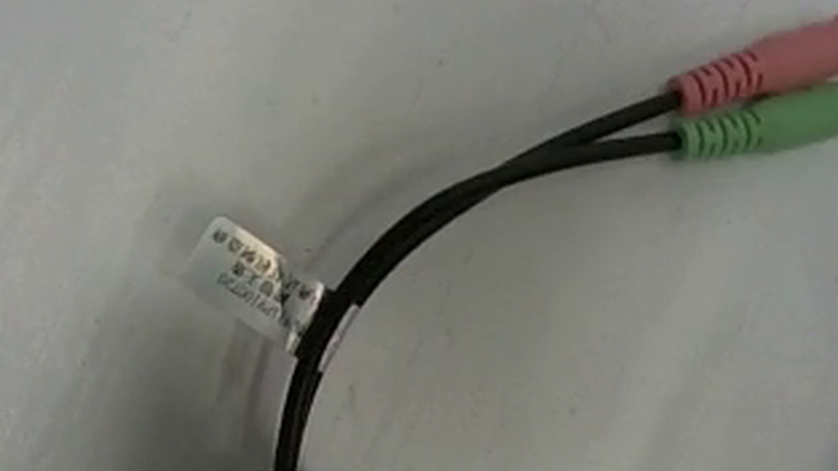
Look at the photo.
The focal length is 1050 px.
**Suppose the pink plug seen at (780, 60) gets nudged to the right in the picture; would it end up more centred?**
no

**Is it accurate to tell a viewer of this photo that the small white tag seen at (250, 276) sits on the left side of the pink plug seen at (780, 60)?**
yes

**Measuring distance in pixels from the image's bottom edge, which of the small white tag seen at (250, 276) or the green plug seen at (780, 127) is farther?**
the green plug

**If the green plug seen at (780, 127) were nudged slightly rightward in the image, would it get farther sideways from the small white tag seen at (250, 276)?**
yes

